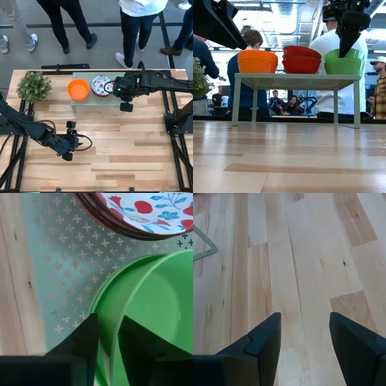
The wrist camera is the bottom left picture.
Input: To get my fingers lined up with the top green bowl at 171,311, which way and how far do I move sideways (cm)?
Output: 6 centimetres to the right
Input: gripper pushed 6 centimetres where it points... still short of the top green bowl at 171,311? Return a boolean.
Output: false
